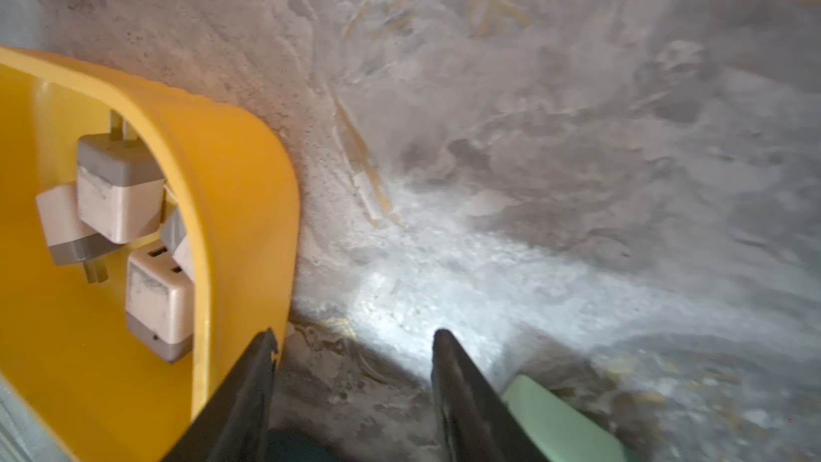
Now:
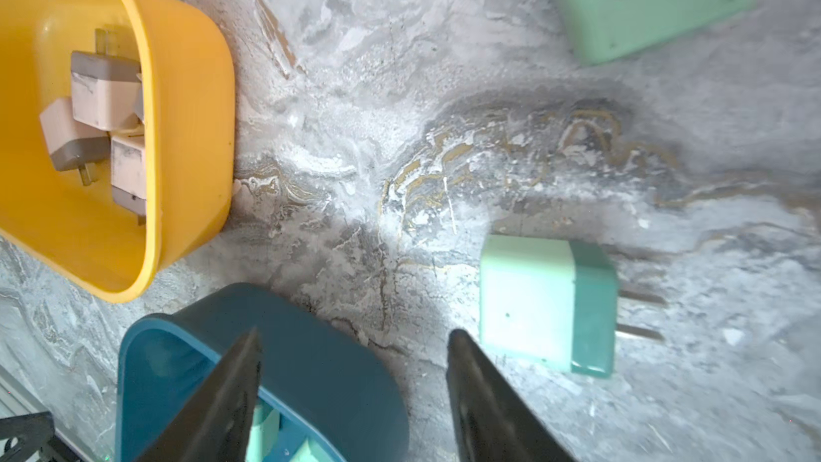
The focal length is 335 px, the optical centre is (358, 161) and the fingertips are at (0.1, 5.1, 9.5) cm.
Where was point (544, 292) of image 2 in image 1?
out of view
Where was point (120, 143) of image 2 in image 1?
[140, 269]
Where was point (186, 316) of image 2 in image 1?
out of view
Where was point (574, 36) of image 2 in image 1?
out of view
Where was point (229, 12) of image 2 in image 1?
[295, 119]
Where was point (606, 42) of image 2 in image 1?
out of view
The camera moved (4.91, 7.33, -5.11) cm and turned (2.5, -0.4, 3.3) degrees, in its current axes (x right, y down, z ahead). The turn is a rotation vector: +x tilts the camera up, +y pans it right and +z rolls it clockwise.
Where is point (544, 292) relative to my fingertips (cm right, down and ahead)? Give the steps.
Same point in image 1: out of view, so can't triangulate
Depth: about 12.1 cm
Right of the camera: about 6.8 cm
Down from the camera: about 4.4 cm
Offset = (right, down, depth) - fingertips = (6.8, 4.4, 12.1) - (0.1, 5.1, 9.5) = (6.7, -0.7, 2.6) cm
Would closing now pinch that exact spot? no
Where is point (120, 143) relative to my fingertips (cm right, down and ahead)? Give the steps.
Same point in image 1: (140, 269)
Lens distortion: small
With the camera's turn undone = (140, 269) rotated by (-2.5, 0.4, -3.3) degrees = (147, 297)
Parallax in y = 297 - 143 = 154 px
Pixels from centre = 297 - 161 = 136 px
Depth = (focal length * move down - pixels from centre * move ahead) / parallax = (335 * 7.33 - 136 * (-5.11)) / 154 = (2455.55 - (-694.96)) / 154 = 3150.51 / 154 = 20.5 cm
Right of the camera = (x - centre x) * depth / focal length = (120 - 358) * 20.5 / 335 = -14.6 cm
Down from the camera = (y - centre y) * depth / focal length = (143 - 161) * 20.5 / 335 = -1.1 cm
Offset = (right, down, depth) - fingertips = (-14.6, -1.1, 20.5) - (0.1, 5.1, 9.5) = (-14.7, -6.2, 11.0) cm
Would closing now pinch that exact spot? no
